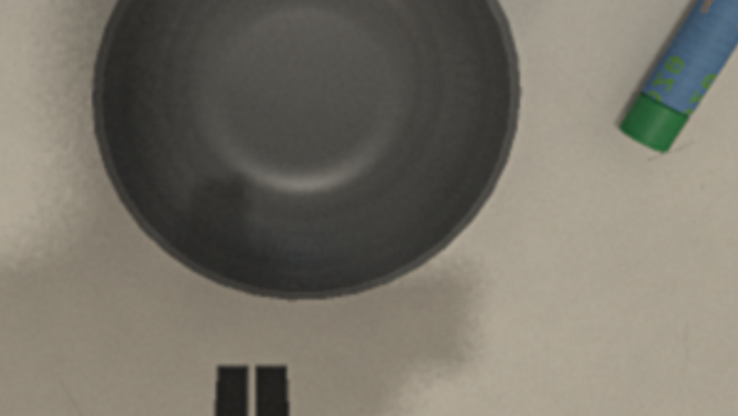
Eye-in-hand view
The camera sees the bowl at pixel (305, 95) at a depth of 0.28 m.
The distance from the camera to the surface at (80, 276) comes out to 0.30 m.
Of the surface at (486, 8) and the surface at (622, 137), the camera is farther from the surface at (622, 137).
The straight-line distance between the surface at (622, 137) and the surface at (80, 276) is 0.20 m.
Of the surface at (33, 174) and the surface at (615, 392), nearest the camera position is the surface at (33, 174).
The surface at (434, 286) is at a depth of 0.32 m.
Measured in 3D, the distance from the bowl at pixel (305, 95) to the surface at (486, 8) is 0.07 m.
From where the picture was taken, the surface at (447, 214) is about 0.28 m away.
